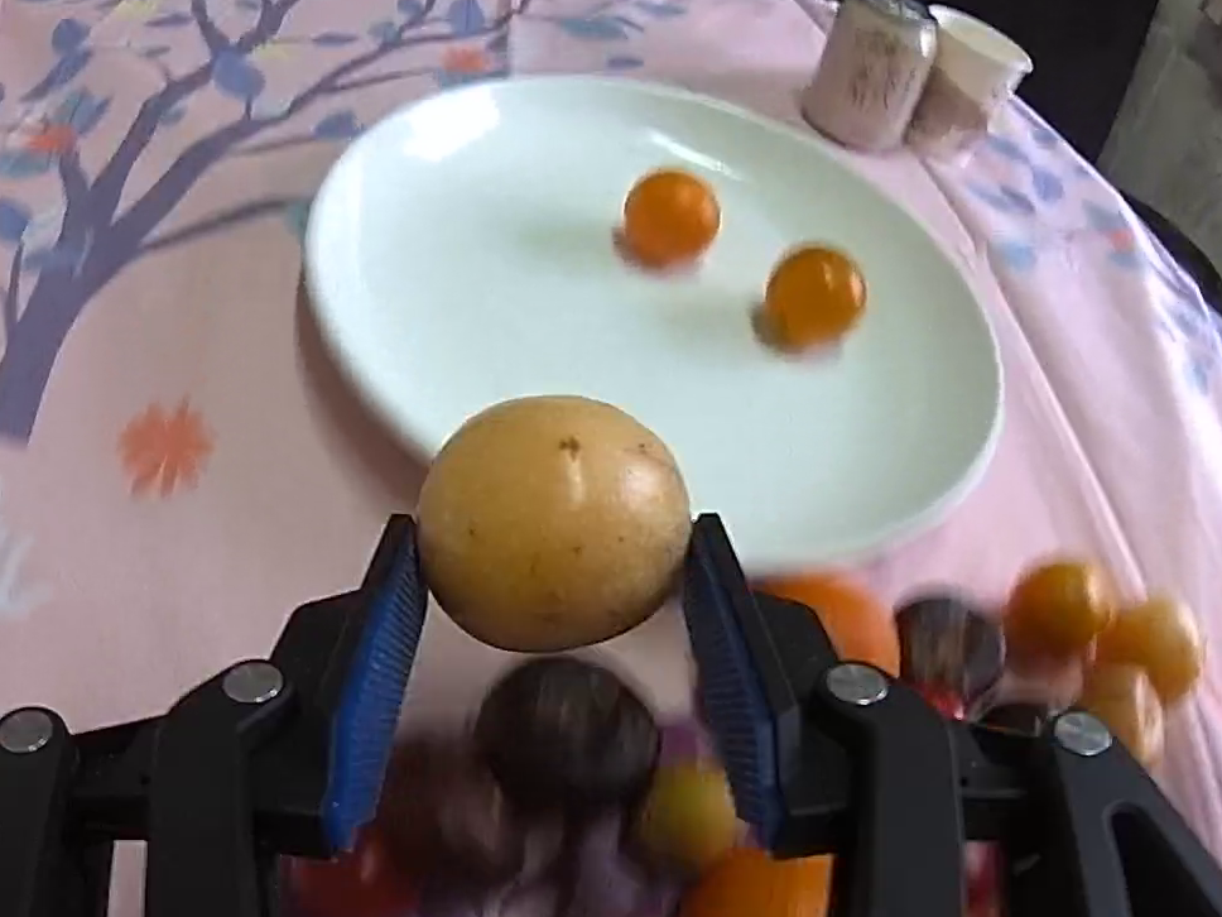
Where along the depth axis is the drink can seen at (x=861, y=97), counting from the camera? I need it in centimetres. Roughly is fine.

~41 centimetres

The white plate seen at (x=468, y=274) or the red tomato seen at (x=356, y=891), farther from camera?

The white plate

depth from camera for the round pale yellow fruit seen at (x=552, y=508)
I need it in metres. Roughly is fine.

~0.10 metres

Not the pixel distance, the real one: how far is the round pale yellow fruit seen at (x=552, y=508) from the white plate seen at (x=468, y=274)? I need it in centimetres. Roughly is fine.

~19 centimetres

